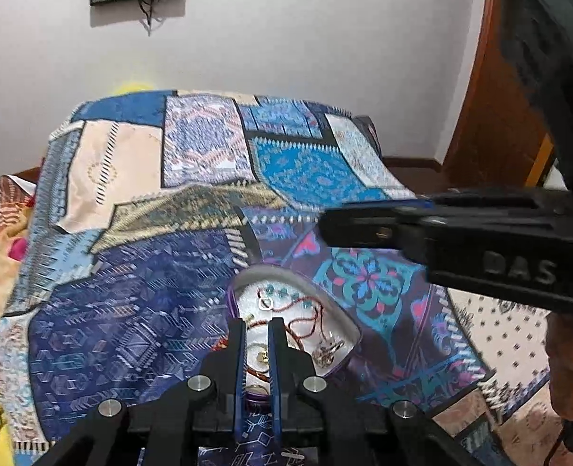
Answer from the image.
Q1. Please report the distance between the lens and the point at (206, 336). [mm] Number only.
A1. 198

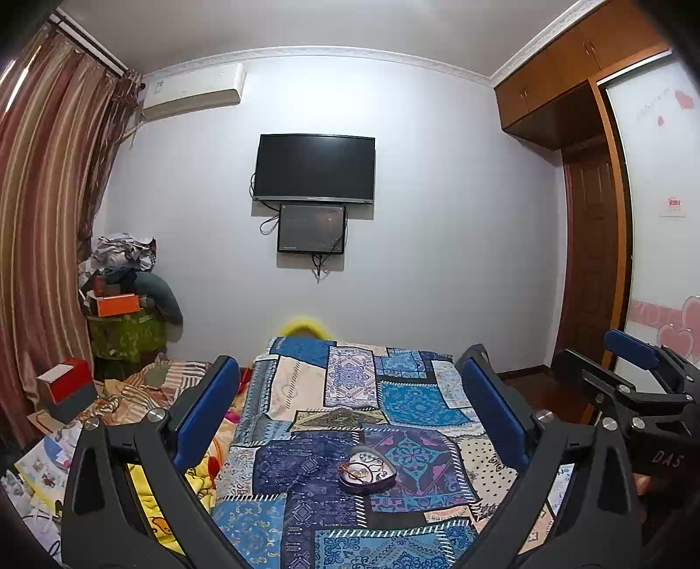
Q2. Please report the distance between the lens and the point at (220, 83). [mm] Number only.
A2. 1301

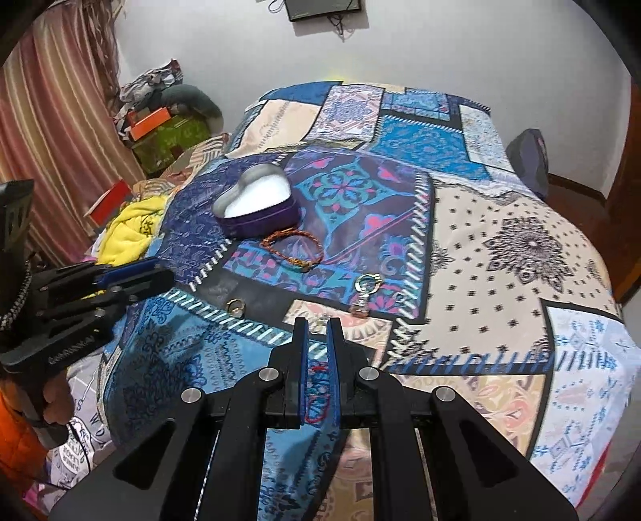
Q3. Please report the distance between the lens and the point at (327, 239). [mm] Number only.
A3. 255

